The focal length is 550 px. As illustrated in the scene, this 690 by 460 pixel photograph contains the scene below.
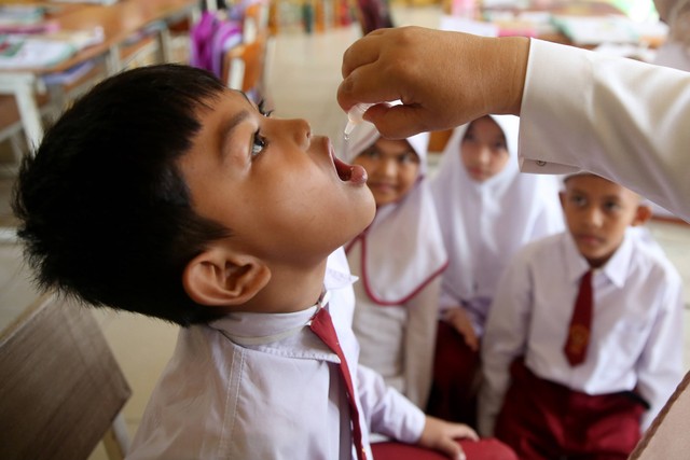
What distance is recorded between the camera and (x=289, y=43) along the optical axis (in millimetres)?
5797

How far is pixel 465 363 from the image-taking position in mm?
1562

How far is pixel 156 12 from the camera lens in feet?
10.2

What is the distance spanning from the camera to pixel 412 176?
1493mm

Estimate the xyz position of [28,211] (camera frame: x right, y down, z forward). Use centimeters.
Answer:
(-35, -2, 60)

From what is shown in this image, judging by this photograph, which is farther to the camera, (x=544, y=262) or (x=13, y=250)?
(x=13, y=250)

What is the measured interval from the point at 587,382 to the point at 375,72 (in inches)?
42.4

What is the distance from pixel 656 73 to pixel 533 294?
99 cm

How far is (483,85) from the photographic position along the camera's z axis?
0.51 meters

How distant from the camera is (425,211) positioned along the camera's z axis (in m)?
1.50

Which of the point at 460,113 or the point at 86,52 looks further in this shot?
the point at 86,52

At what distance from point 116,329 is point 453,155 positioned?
3.87 feet

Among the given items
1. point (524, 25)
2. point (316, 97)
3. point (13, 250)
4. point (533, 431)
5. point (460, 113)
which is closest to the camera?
point (460, 113)

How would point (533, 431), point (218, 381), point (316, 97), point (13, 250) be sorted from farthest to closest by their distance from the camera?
1. point (316, 97)
2. point (13, 250)
3. point (533, 431)
4. point (218, 381)

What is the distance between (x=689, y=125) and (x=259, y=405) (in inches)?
21.0

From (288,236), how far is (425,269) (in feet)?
2.87

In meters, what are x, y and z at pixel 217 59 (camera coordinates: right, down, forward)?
(-0.55, -0.73, 2.35)

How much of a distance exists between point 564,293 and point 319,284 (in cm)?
87

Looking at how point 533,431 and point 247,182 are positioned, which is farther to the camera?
point 533,431

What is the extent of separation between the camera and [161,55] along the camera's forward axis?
3.60 metres

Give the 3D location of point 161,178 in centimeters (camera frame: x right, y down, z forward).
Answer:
(-19, -5, 56)

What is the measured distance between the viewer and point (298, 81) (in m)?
4.57

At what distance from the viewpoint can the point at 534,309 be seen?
1.42 meters
